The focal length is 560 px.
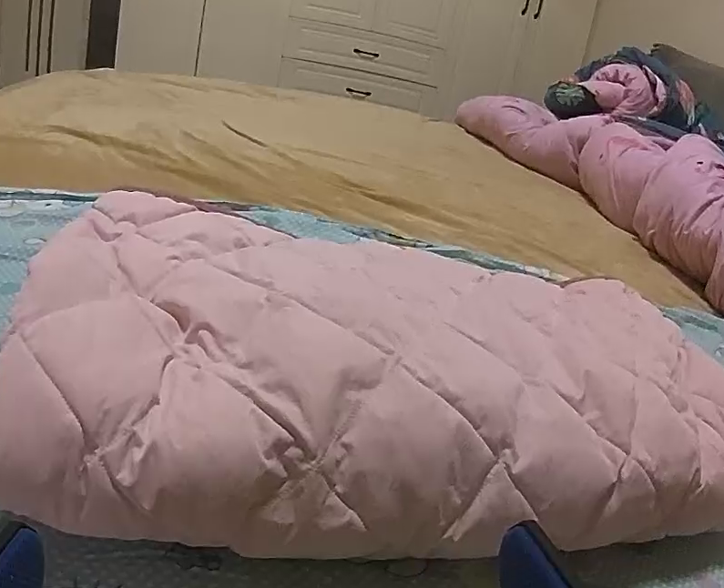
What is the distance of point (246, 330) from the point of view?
0.935 ft

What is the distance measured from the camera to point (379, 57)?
8.580 ft

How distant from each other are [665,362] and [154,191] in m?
0.612

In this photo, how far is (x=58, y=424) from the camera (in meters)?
0.202

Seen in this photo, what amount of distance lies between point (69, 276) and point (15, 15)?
3.257m

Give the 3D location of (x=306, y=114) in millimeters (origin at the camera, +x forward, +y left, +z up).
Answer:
(1416, 132, 474)

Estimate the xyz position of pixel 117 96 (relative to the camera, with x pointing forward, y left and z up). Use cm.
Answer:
(122.9, 57.4, 50.8)

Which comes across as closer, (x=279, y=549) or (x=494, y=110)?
(x=279, y=549)

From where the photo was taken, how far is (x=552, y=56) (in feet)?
9.003

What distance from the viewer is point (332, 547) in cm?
24.4

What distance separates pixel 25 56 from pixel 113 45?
2.439 ft

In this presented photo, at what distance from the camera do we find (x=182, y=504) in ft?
0.704

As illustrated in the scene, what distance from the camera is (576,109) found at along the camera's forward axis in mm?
1561

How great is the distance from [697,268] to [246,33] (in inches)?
86.59

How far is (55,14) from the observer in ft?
7.903

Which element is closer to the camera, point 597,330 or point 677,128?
point 597,330

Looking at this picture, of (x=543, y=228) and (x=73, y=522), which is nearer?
(x=73, y=522)

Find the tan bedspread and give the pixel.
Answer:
(224, 134)
